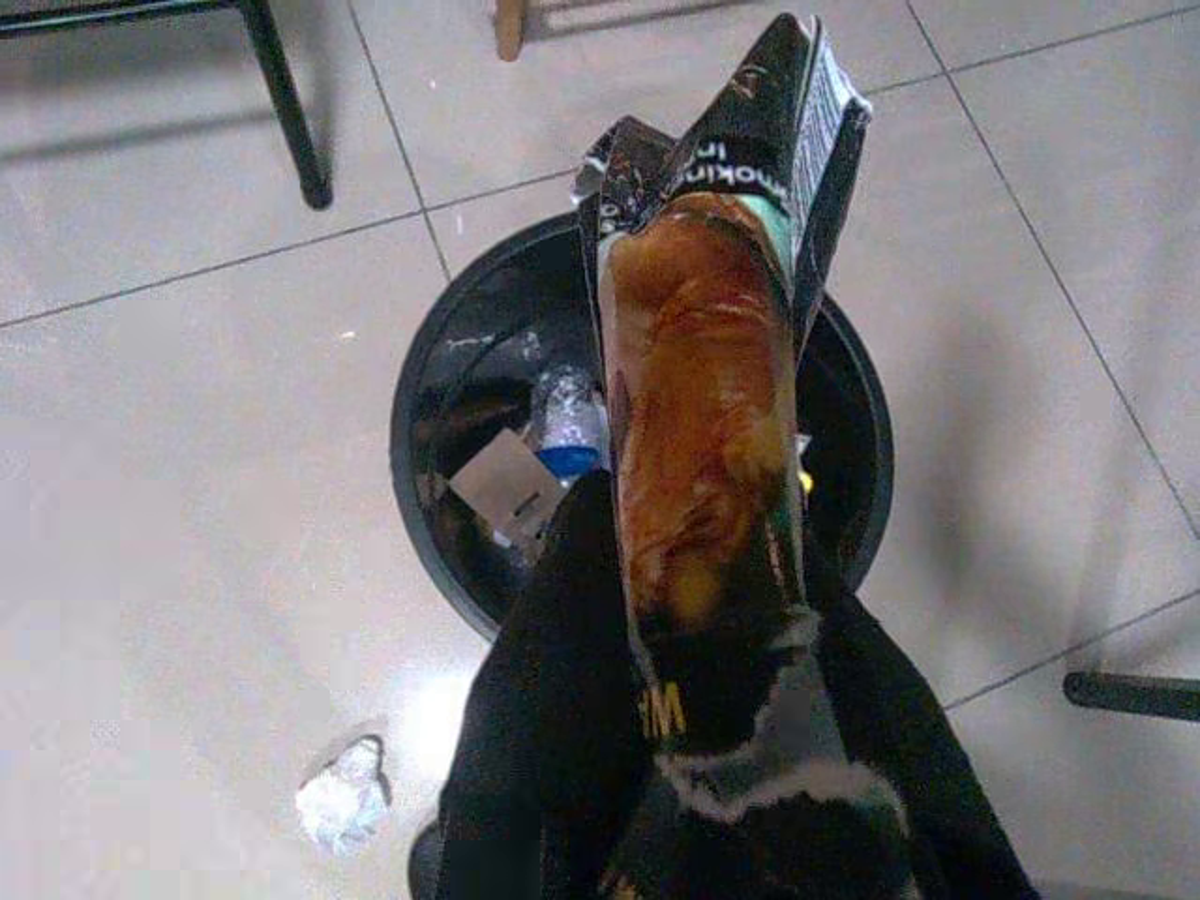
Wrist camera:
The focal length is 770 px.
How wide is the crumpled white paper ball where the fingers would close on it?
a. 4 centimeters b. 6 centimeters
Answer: b. 6 centimeters
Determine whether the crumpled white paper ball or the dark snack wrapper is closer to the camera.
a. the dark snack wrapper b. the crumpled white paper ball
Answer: a. the dark snack wrapper
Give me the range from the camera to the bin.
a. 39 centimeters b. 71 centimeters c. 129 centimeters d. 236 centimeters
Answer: a. 39 centimeters
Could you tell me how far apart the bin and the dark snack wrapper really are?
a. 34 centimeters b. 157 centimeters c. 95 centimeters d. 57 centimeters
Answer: a. 34 centimeters
